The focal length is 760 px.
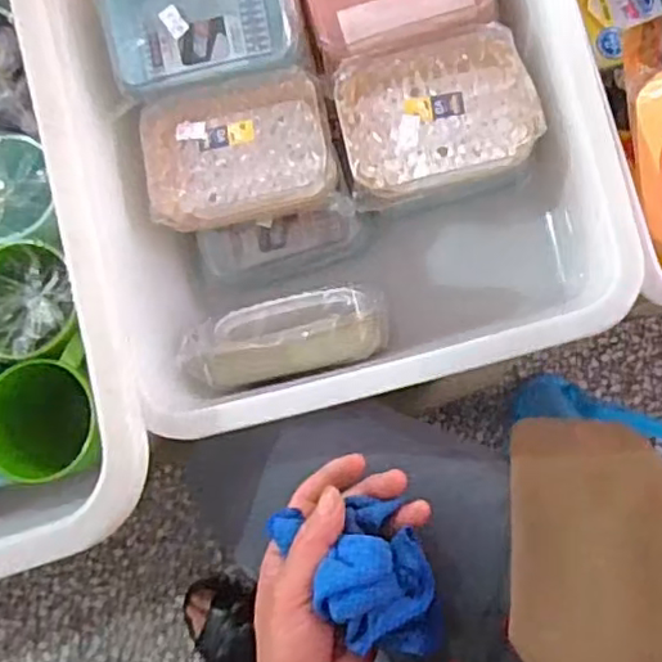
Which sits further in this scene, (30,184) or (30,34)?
(30,184)

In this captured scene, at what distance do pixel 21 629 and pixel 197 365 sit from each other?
849 mm

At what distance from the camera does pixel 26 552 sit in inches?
20.03

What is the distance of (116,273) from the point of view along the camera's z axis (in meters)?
0.526

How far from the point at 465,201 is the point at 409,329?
114 millimetres

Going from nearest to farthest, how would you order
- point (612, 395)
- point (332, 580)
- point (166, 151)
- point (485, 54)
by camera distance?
point (332, 580) → point (485, 54) → point (166, 151) → point (612, 395)

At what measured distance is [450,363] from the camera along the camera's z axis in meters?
0.495

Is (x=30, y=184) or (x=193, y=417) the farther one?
(x=30, y=184)

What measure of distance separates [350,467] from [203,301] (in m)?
0.207

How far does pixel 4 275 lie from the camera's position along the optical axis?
0.576 meters

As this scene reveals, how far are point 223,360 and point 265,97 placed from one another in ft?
0.620

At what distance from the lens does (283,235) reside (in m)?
0.630

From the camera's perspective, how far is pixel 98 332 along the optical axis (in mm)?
495

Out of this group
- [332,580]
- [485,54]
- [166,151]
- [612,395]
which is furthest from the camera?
[612,395]

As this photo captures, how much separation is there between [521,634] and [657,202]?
289 millimetres

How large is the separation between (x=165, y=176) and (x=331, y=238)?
0.446 ft

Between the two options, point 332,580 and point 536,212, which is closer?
point 332,580

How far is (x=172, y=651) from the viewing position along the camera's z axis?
45.03 inches

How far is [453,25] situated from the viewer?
1.690 ft

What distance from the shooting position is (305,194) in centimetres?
53.1

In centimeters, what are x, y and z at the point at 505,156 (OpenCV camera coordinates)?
(11.8, -11.8, 49.1)

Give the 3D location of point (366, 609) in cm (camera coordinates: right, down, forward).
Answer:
(2.2, 15.4, 43.4)

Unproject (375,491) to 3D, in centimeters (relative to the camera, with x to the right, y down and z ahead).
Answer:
(2.9, 9.6, 46.6)
